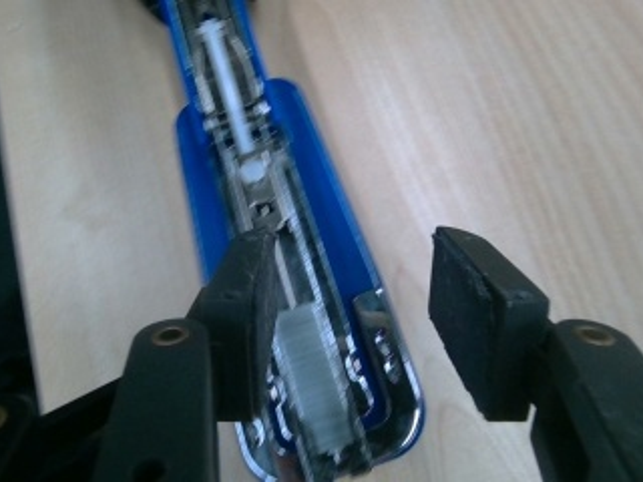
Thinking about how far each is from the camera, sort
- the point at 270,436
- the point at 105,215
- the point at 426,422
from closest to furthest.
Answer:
the point at 270,436 → the point at 426,422 → the point at 105,215

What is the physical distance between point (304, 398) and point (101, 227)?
100mm

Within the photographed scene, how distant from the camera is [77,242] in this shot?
156 millimetres

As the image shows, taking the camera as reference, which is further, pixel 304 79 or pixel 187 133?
pixel 304 79

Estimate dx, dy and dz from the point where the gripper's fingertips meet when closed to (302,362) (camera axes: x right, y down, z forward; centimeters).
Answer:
(-1.3, 2.5, -0.1)

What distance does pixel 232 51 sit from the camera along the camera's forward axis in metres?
0.137

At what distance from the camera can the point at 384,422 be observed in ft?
0.410

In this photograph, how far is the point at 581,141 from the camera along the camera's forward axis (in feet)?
0.526

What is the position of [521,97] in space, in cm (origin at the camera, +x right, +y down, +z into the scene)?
(7.6, -5.5, 16.6)

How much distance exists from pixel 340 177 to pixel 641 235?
0.350 ft

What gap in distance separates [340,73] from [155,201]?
86mm

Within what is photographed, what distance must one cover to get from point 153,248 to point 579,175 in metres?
0.155

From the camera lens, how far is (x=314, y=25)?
17.7 cm

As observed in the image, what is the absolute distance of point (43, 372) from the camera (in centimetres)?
14.6

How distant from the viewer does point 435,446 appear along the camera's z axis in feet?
0.447

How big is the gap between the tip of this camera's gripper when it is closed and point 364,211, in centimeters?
4.7

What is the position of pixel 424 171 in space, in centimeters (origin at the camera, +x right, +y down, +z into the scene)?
(3.8, -2.5, 15.9)

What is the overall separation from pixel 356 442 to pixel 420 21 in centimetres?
15.8

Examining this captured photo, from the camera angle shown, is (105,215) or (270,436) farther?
(105,215)

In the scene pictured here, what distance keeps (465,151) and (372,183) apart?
36 mm

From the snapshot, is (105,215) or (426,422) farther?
(105,215)

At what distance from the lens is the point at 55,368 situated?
146 mm

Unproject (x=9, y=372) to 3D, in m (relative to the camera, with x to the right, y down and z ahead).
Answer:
(-0.177, 0.074, 0.245)

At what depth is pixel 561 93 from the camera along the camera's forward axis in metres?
0.165

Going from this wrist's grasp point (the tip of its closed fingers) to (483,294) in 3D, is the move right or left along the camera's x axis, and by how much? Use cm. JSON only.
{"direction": "right", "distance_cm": 1.9}

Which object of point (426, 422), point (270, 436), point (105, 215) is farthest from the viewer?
point (105, 215)

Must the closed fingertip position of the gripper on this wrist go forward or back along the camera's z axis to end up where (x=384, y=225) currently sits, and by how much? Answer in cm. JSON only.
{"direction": "forward", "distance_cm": 4.2}
